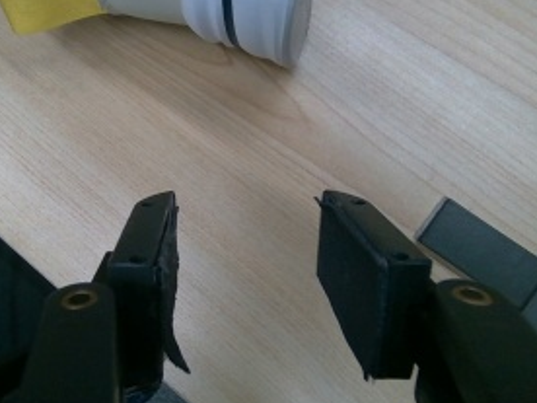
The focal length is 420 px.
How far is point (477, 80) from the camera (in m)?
0.168
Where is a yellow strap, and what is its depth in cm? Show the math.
Location: (55, 2)
Edge pixels: (0, 2), (98, 2)
Span in pixels = 98 - 0 = 98 px
Actual span ≈ 3.4 cm
Depth = focal length × actual span / span in pixels = 420 × 3.4 / 98 = 14.6 cm
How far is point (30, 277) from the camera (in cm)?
24.8
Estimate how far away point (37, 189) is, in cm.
18.2
